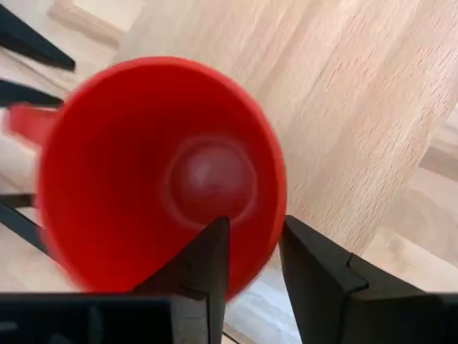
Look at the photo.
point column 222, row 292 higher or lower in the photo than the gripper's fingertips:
lower
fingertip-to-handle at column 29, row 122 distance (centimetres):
9.9
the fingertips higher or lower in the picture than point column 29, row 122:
lower
